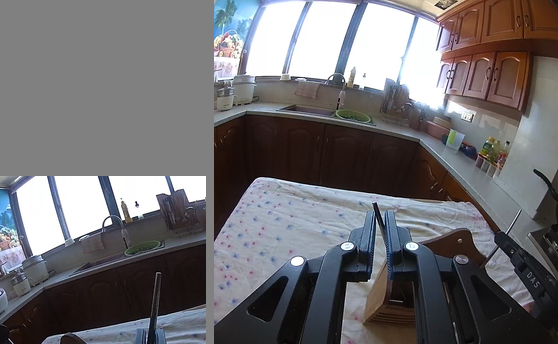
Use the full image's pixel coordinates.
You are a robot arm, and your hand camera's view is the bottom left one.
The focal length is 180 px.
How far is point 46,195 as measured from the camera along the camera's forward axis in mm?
2157

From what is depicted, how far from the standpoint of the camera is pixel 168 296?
1.179 meters

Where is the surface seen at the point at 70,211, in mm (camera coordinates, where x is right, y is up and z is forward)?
(-419, 603, 2115)

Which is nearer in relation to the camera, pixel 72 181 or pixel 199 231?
pixel 199 231

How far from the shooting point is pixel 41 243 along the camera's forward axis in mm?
2324

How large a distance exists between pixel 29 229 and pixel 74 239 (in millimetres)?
761

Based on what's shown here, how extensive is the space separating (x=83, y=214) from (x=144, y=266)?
3.899 feet

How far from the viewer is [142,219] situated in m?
1.655

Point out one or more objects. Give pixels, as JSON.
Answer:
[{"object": "slim metal utensil", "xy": [154, 309]}]

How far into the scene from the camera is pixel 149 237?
164.0 cm

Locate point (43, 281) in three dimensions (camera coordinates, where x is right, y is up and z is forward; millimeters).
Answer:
(-670, -208, 1861)

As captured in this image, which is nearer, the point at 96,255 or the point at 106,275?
the point at 106,275

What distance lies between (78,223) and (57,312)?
3.563ft

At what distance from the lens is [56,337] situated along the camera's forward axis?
55.2 centimetres

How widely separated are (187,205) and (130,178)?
757mm

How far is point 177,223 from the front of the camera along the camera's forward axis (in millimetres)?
1377

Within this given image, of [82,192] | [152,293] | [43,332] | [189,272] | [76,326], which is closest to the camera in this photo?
[189,272]

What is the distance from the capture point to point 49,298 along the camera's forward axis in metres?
1.521
